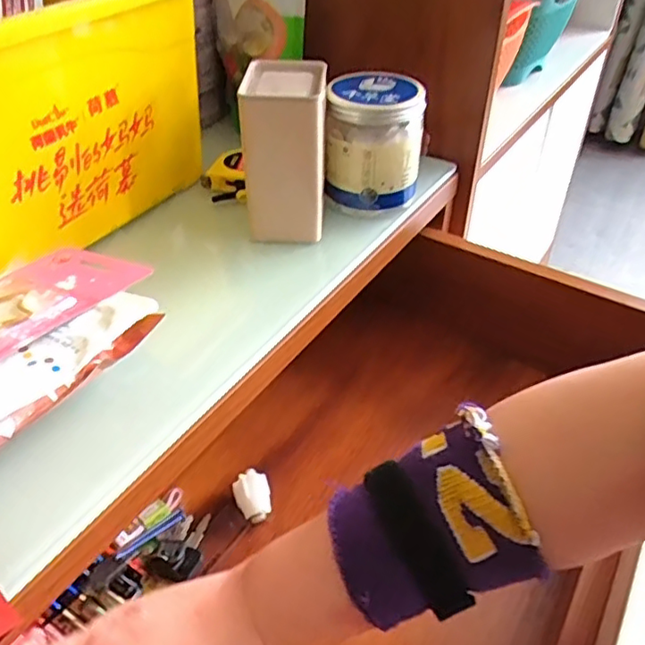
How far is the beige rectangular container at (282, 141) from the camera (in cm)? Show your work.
Opposite edges: (282, 60), (278, 242)
Actual span: about 14.9 cm
Span in pixels = sqrt((282 - 278)^2 + (242 - 60)^2) = 182 px
Focal length: about 600 px
Distance = focal length * actual span / span in pixels = 600 * 14.9 / 182 = 49.1 cm
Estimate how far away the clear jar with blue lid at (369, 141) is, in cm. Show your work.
Opposite edges: (375, 71), (375, 212)
Actual span: about 12.4 cm
Span in pixels = 212 - 71 = 141 px
Distance = focal length * actual span / span in pixels = 600 * 12.4 / 141 = 52.8 cm
